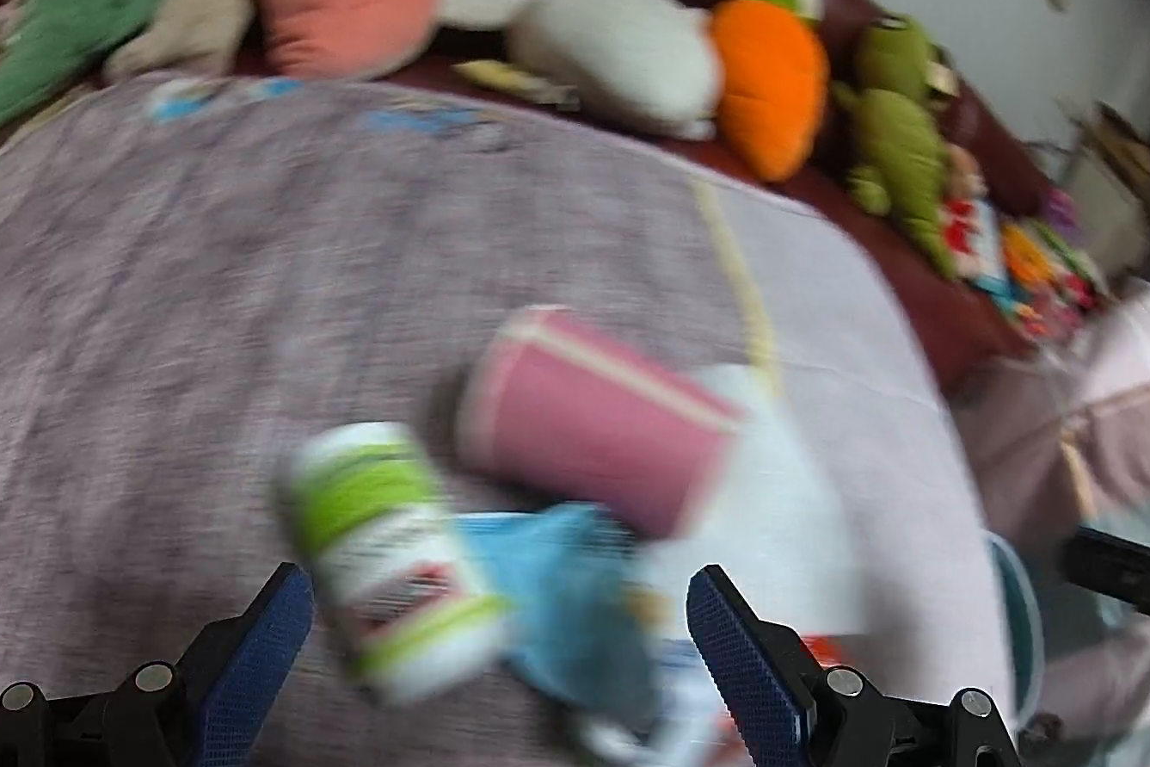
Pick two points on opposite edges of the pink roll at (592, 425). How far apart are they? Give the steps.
Real size ≈ 5.8 cm
Edge pixels: (559, 493), (631, 348)
Size in pixels = √((631 − 559)² + (493 − 348)²) = 162 px
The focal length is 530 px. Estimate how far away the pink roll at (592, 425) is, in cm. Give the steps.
Distance from the camera = focal length × real size / size in pixels = 530 × 5.8 / 162 = 19.0 cm
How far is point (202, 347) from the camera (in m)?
0.231
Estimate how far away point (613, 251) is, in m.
0.343
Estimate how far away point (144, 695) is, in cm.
6.0
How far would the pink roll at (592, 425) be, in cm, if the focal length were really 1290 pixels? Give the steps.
Distance from the camera = focal length × real size / size in pixels = 1290 × 5.8 / 162 = 46.2 cm
